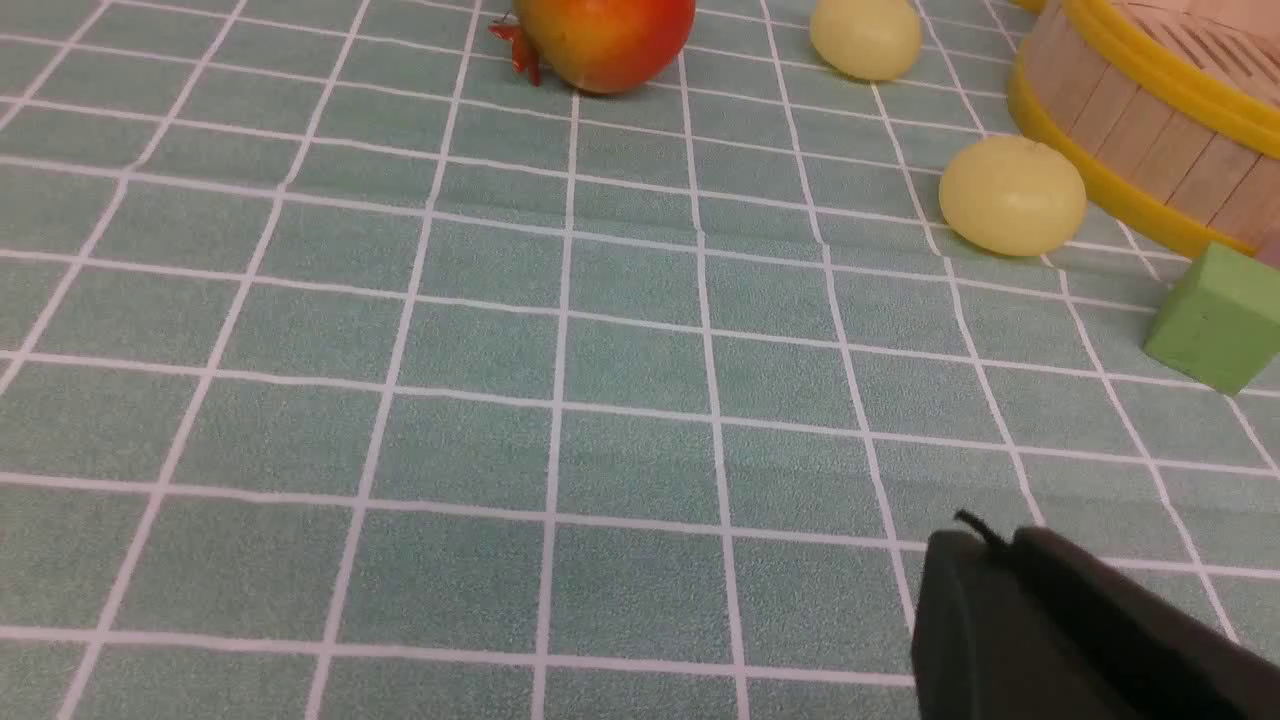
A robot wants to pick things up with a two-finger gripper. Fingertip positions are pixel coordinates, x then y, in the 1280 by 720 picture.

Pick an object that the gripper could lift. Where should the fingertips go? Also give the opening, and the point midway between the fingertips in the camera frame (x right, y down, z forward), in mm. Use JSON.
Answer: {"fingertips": [[911, 175], [1090, 260]], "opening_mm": 75, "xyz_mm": [138, -60, 355]}

